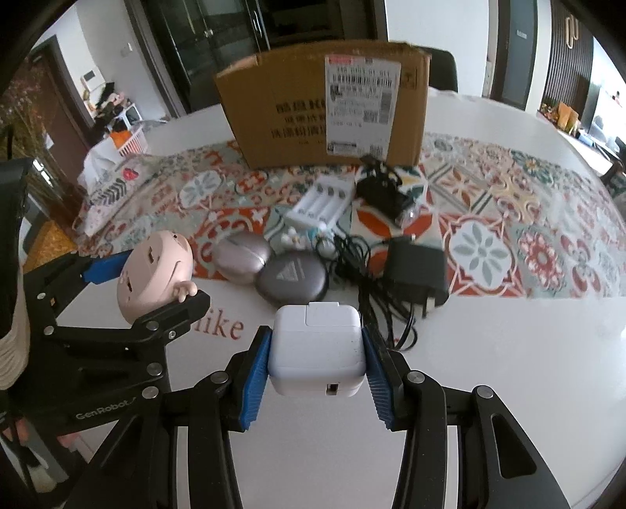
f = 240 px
A sideways reach starts at the black plug adapter near (417, 266) and ends at the white battery charger. Which image direction is that, left or right?
=> left
If you index the photo as a matrix with rows counted from the top, does the white square power adapter near (317, 349) sit in a later row than the black gadget?
=> yes
If the picture were mirrored top-to-bottom, would the white square power adapter near (317, 349) then sit nearer the bottom edge than the black plug adapter near (417, 266)?
=> no
If the arm slides the white battery charger to the left in the image, does that move it toward or away from the black plug adapter near (417, 266)?
=> away from
Suppose a cable pulls the white battery charger and the white square power adapter near (317, 349) toward the lens at the same speed. Does the white square power adapter near (317, 349) arrive first?
=> yes
